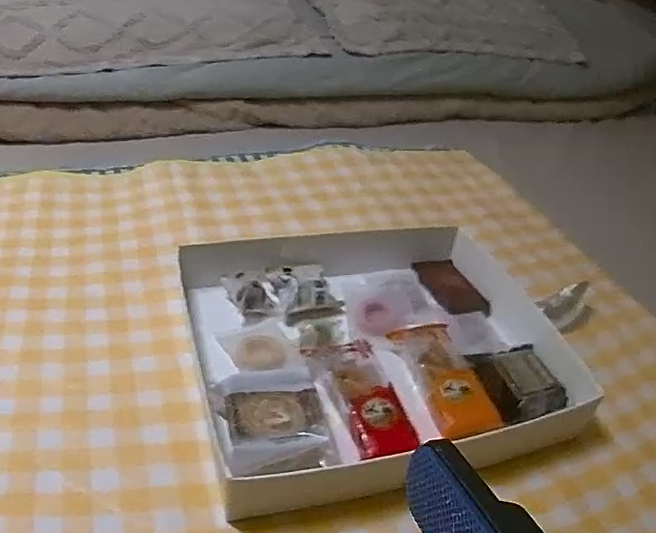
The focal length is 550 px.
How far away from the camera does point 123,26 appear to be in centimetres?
103.4

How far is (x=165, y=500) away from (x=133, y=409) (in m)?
0.08

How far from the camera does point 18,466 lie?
32.4 cm

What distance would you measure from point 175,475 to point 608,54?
5.574ft

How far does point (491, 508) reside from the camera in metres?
0.09

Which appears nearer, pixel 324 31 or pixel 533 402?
pixel 533 402

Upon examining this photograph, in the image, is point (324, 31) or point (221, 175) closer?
point (221, 175)

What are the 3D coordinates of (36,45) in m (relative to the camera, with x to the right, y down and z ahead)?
(-0.537, -0.435, 0.951)

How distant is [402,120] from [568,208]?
42.8 cm

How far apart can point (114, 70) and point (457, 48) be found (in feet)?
2.60

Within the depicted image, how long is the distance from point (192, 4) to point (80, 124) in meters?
0.37

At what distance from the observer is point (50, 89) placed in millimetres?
934

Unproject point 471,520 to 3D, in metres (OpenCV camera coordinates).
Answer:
(0.027, 0.043, 0.093)

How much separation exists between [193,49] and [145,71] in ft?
0.38

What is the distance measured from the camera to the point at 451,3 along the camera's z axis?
1.37 m

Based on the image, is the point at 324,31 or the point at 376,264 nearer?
the point at 376,264

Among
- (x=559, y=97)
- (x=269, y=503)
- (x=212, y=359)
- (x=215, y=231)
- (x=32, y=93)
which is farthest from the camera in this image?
(x=559, y=97)

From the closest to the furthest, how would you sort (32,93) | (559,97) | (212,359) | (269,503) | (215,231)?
(269,503), (212,359), (215,231), (32,93), (559,97)

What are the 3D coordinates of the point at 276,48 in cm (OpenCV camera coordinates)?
(-9.1, -45.5, 115.1)

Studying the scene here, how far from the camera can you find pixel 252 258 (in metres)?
0.52

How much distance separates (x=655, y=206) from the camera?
1.02 meters

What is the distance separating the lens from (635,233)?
919 millimetres

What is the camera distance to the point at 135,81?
3.295ft
